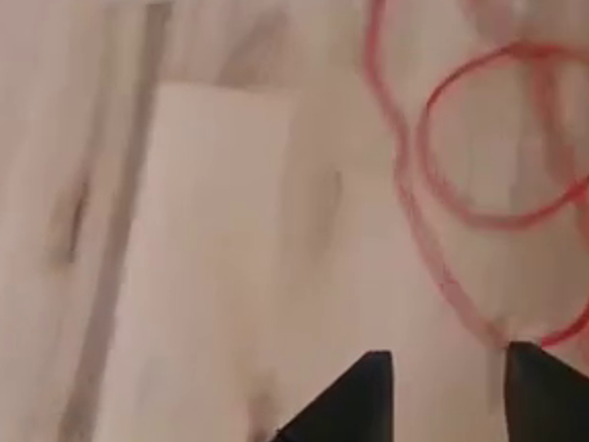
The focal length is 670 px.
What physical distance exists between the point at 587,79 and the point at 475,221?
6.2cm

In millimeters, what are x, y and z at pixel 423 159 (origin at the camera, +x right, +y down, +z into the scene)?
(42, -20, 214)

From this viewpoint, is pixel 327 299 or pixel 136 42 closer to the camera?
pixel 327 299

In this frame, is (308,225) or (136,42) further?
(136,42)

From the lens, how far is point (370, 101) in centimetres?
22.2

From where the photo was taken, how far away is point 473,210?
208mm

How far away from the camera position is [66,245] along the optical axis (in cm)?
22.4

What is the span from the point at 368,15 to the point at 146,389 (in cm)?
14.2

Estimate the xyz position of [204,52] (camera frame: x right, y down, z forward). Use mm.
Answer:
(-29, -56, 234)

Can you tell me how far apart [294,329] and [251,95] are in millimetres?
79

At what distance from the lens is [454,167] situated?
0.212 meters

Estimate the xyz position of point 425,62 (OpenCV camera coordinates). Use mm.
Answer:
(44, -53, 223)

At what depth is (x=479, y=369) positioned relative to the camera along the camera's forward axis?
19.6 centimetres

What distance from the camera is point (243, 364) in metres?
0.206

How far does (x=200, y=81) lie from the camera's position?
232mm

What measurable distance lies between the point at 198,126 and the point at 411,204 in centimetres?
7.5

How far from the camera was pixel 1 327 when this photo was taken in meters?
0.220

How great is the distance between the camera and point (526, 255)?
0.663 ft

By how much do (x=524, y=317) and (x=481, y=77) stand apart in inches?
3.18

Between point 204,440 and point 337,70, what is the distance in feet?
0.413
